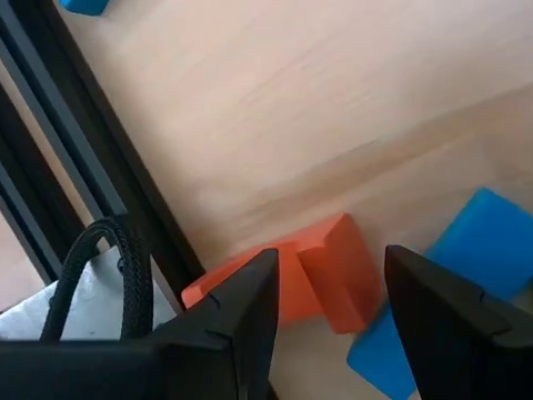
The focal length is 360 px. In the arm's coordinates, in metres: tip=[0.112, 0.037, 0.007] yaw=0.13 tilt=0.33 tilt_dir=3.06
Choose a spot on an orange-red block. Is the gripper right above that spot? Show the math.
Orange-red block: at (314, 277)
Going straight down, the gripper lands at: (328, 266)
Error right in the image ≈ -0.002 m
Error up in the image ≈ 0.000 m
Image right, in the arm's axes = (cos(yaw), sin(yaw)) = (cos(0.13), sin(0.13)) = (0.992, 0.130)
Image up, in the arm's axes = (-sin(yaw), cos(yaw)) = (-0.130, 0.992)
Move = error right × image right + error up × image up = -0.002 × (0.992, 0.130) + 0.000 × (-0.130, 0.992) = (-0.002, 0.000) m
Target = tip + move = (0.112, 0.037) + (-0.002, 0.000) = (0.110, 0.037) m
Distance to move = √((-0.002)² + 0.000²) = 0.002 m
Lined up (within 0.02 m)? 0.002 < 0.02, so yes
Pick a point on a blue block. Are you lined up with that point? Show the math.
Blue block: at (488, 236)
Going straight down, the gripper lands at: (328, 266)
Error right in the image ≈ 0.042 m
Error up in the image ≈ 0.015 m
Image right, in the arm's axes = (cos(yaw), sin(yaw)) = (cos(0.13), sin(0.13)) = (0.992, 0.130)
Image up, in the arm's axes = (-sin(yaw), cos(yaw)) = (-0.130, 0.992)
Move = error right × image right + error up × image up = 0.042 × (0.992, 0.130) + 0.015 × (-0.130, 0.992) = (0.040, 0.020) m
Target = tip + move = (0.112, 0.037) + (0.040, 0.020) = (0.152, 0.057) m
Distance to move = √(0.040² + 0.020²) = 0.045 m
Lined up (within 0.02 m)? 0.045 ≥ 0.02, so no
